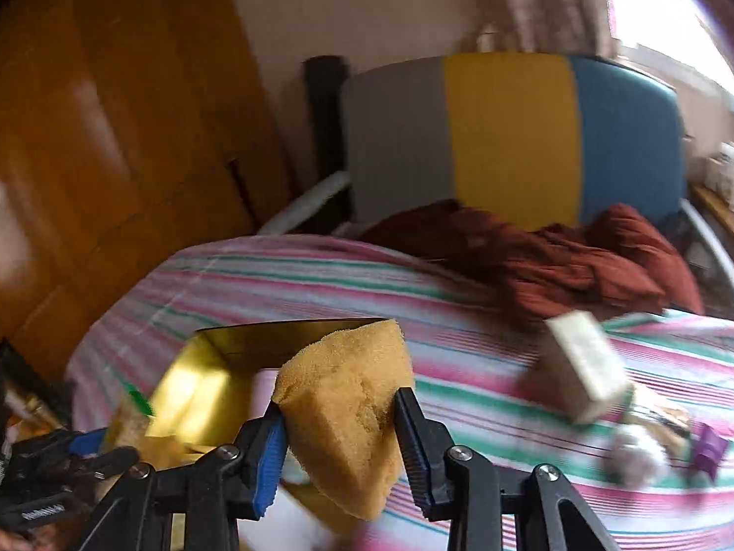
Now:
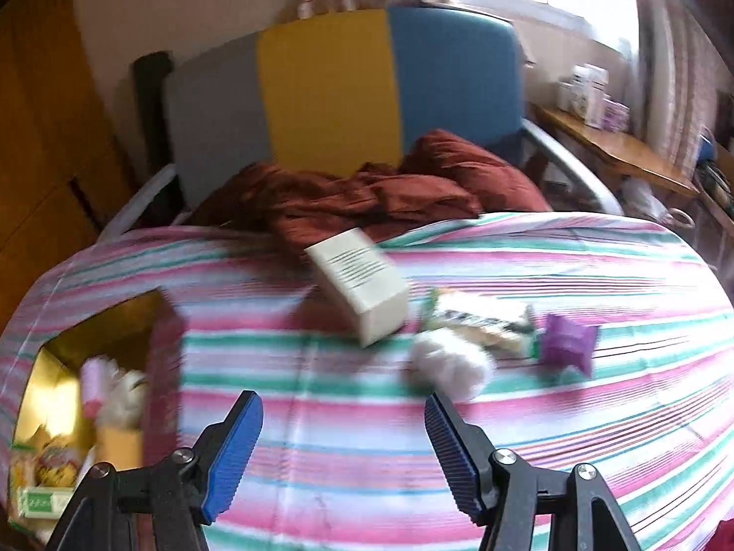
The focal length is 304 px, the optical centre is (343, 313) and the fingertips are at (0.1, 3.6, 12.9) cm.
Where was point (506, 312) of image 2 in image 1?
[674, 415]
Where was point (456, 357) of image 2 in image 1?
[647, 454]
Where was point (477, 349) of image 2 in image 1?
[660, 449]
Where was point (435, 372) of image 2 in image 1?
[626, 463]
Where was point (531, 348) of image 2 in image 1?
[686, 452]
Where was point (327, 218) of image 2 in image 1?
[552, 288]
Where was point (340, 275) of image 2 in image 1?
[580, 358]
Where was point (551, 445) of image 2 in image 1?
[676, 537]
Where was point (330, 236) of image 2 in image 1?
[561, 311]
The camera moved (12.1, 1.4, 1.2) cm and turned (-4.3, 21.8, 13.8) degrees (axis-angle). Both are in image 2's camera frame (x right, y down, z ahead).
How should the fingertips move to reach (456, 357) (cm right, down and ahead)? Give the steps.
In image 1: (647, 454)
Lens distortion: too large to triangulate
Depth by eye: about 21.6 cm
Right of the camera: about 8.5 cm
Down from the camera: about 3.3 cm
From the fingertips = (right, down, depth) - fingertips = (8.5, 3.3, 21.6) - (0.1, 3.6, 12.9) = (8.4, -0.3, 8.7) cm
Between the fingers? no
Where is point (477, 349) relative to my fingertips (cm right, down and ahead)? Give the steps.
In image 1: (660, 449)
Lens distortion: too large to triangulate
Depth by eye: about 21.5 cm
Right of the camera: about 10.3 cm
Down from the camera: about 2.7 cm
From the fingertips = (right, down, depth) - fingertips = (10.3, 2.7, 21.5) - (0.1, 3.6, 12.9) = (10.2, -0.9, 8.6) cm
Between the fingers? no
